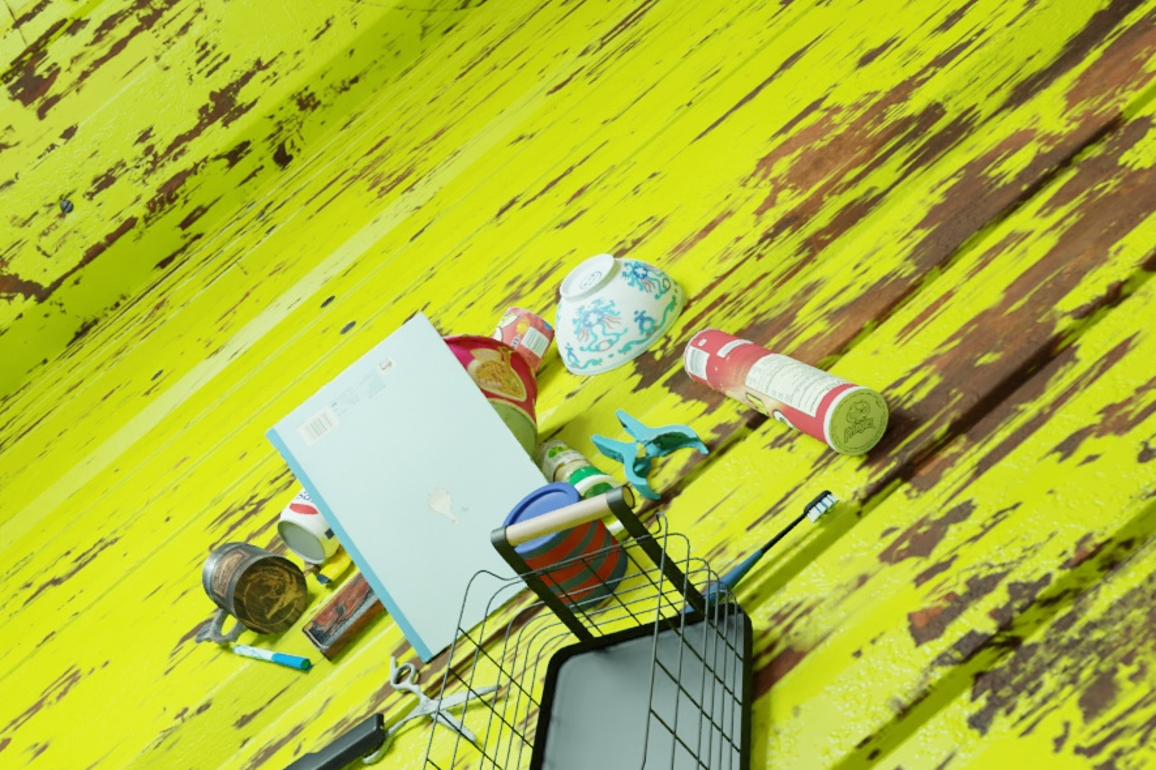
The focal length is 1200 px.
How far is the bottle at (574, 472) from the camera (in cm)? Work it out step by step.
Edges: (541, 443), (611, 489)
Physical size across the view ≈ 7.4 cm
Size in pixels = √((611 - 541)² + (489 - 443)²) = 84 px
Distance = focal length · physical size / size in pixels = 1200 · 7.4 / 84 = 105.7 cm
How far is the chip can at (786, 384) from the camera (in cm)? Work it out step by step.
Edges: (683, 353), (884, 433)
Physical size across the view ≈ 17.5 cm
Size in pixels = √((884 - 683)² + (433 - 353)²) = 216 px
Distance = focal length · physical size / size in pixels = 1200 · 17.5 / 216 = 97.2 cm
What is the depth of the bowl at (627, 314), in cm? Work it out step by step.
Edges: (555, 314), (681, 313)
Physical size across the view ≈ 12.9 cm
Size in pixels = √((681 - 555)² + (314 - 313)²) = 126 px
Distance = focal length · physical size / size in pixels = 1200 · 12.9 / 126 = 122.9 cm
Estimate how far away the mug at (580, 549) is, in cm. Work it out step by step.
Edges: (525, 496), (607, 597)
Physical size across the view ≈ 10.5 cm
Size in pixels = √((607 - 525)² + (597 - 496)²) = 130 px
Distance = focal length · physical size / size in pixels = 1200 · 10.5 / 130 = 96.9 cm
